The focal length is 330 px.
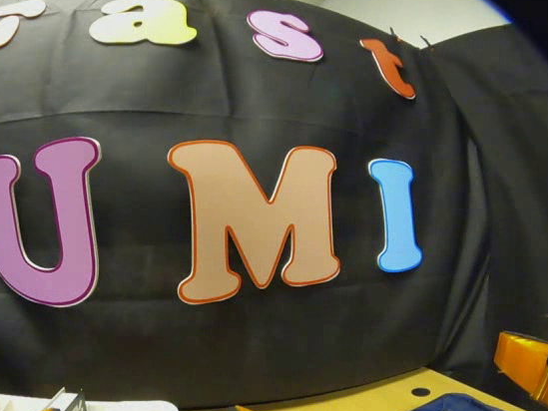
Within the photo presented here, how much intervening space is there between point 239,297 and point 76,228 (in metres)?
0.334

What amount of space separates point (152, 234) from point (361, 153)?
0.542 meters

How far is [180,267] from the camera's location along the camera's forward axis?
1.755 feet

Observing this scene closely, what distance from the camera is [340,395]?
0.647 m

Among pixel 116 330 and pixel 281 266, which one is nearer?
pixel 116 330

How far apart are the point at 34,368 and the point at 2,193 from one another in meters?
0.418

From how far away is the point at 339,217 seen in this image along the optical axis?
0.709 meters

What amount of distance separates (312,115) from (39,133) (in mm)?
569

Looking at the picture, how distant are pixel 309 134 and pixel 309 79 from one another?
0.188 m

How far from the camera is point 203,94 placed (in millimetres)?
611

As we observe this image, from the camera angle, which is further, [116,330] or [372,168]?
[372,168]

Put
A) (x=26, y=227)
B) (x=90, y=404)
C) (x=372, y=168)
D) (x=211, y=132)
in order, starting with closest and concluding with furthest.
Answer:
(x=90, y=404), (x=26, y=227), (x=211, y=132), (x=372, y=168)

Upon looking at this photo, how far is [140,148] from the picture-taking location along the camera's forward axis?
52.7 centimetres

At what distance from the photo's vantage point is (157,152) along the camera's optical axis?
537mm

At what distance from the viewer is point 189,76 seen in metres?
0.613

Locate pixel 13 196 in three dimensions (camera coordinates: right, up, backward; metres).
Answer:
(-0.443, 0.043, -0.423)

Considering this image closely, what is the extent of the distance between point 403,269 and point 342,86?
21.25 inches

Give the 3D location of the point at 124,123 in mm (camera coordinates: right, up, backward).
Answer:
(-256, 183, -527)

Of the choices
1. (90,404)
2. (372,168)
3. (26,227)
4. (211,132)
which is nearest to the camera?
(90,404)

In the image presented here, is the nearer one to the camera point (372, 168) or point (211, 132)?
point (211, 132)

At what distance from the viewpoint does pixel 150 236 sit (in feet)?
1.698

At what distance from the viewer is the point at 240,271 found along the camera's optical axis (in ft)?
1.898

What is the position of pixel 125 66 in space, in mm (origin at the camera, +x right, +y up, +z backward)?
(-267, 348, -565)
